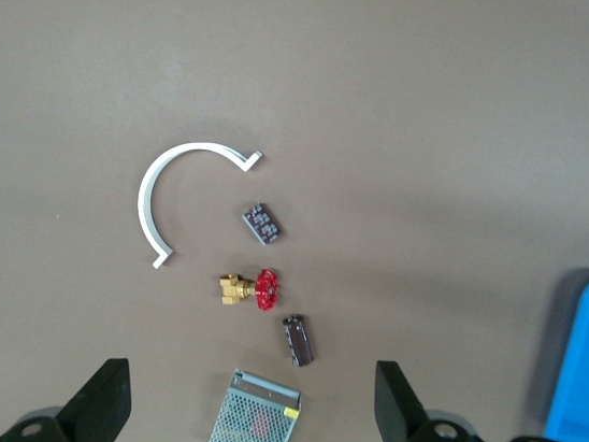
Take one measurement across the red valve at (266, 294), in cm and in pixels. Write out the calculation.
Physical span: about 5.1 cm
Edge pixels: (266, 269), (266, 310)
Apparent span = 310 - 269 = 41 px
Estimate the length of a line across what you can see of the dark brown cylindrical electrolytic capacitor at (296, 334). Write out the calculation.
Physical span: about 6.7 cm
Edge pixels: (292, 316), (305, 364)
Apparent span = sqrt((305 - 292)^2 + (364 - 316)^2) = 50 px
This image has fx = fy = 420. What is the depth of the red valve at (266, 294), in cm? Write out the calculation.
Depth = focal length * physical span / apparent span = 420 * 5.1 / 41 = 52.2 cm
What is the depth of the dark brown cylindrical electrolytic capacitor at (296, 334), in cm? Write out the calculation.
Depth = focal length * physical span / apparent span = 420 * 6.7 / 50 = 56.3 cm
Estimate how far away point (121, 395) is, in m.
0.144
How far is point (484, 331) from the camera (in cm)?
54.6
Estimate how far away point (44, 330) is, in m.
0.594
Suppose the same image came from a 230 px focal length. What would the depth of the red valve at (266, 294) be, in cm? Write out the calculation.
Depth = focal length * physical span / apparent span = 230 * 5.1 / 41 = 28.6 cm
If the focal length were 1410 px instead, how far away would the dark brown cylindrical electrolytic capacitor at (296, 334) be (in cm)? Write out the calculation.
Depth = focal length * physical span / apparent span = 1410 * 6.7 / 50 = 188.9 cm
